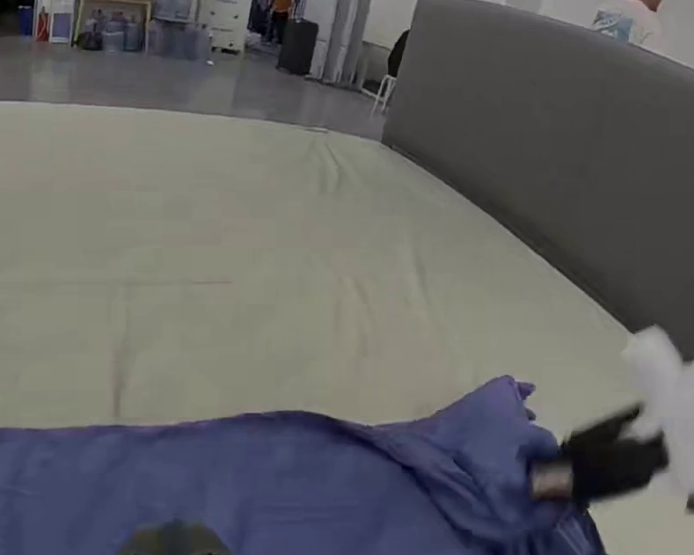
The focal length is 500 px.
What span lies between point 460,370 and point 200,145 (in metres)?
0.753

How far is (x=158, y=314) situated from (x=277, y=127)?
1012 millimetres

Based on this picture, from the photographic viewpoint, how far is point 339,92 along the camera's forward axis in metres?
6.432

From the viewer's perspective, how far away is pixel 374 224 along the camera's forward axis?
942 millimetres

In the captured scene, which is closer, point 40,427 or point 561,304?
point 40,427

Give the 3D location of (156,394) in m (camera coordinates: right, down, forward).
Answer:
(-0.163, 0.104, 0.407)

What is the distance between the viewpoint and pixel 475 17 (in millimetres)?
1247

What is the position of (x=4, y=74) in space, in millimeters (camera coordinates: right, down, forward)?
(-2851, -1905, 3452)

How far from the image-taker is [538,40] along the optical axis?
1.091 metres

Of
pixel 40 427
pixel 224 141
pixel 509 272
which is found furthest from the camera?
pixel 224 141

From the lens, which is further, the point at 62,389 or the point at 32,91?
the point at 32,91

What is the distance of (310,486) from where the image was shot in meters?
0.382

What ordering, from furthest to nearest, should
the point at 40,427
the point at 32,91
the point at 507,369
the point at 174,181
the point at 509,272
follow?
the point at 32,91 > the point at 509,272 > the point at 174,181 > the point at 507,369 > the point at 40,427

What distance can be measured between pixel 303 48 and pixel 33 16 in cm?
365.9

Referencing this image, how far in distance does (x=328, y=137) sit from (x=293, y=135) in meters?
0.137

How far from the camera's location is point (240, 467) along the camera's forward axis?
37.1cm

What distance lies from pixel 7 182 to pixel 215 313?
1.446 feet

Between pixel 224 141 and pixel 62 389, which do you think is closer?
pixel 62 389

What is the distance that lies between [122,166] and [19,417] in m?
0.623

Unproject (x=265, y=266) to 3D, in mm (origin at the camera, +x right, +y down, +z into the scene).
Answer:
(-109, -16, 671)

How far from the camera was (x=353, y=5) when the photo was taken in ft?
20.401

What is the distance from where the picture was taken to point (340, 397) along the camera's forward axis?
49.7 cm

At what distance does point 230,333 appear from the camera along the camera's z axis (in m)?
0.520
